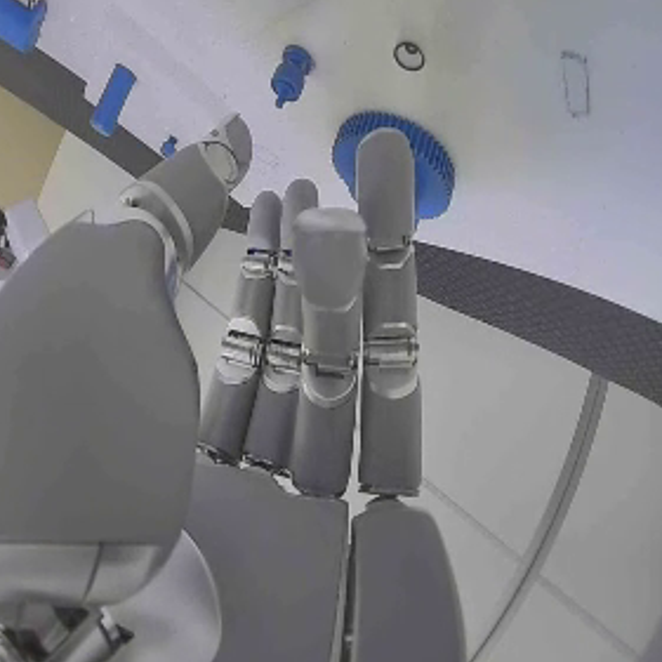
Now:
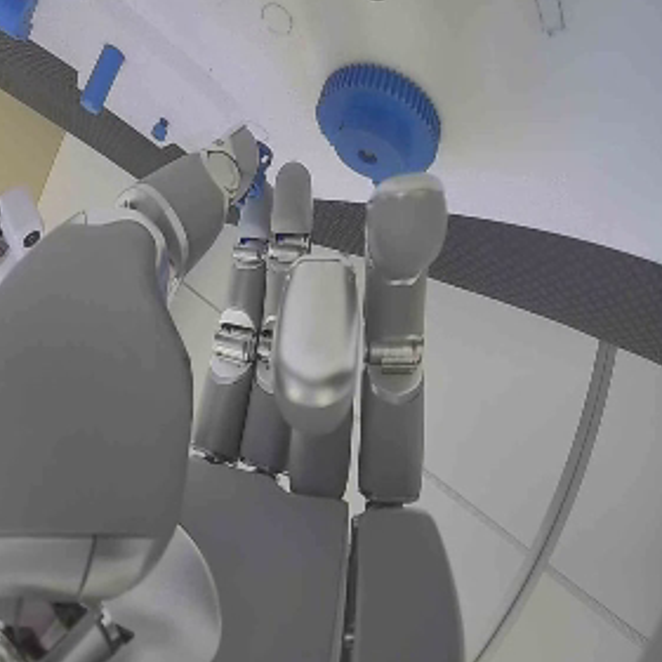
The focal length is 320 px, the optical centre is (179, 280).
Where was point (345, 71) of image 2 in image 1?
[365, 118]
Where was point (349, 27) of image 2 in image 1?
[374, 78]
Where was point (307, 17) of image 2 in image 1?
[331, 64]
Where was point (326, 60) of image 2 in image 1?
[346, 104]
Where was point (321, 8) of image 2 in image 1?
[347, 57]
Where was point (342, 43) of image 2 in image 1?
[365, 92]
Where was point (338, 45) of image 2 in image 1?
[360, 93]
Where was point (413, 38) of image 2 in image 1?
[437, 97]
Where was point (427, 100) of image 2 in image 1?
[445, 154]
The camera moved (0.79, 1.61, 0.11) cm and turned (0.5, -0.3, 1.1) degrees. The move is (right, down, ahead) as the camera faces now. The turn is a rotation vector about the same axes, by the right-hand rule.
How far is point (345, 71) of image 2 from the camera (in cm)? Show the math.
In image 1: (365, 118)
Lens distortion: too large to triangulate
Estimated depth ≈ 11.7 cm
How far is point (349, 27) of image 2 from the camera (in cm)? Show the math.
In image 1: (374, 78)
Lens distortion: too large to triangulate
Estimated depth ≈ 9.9 cm
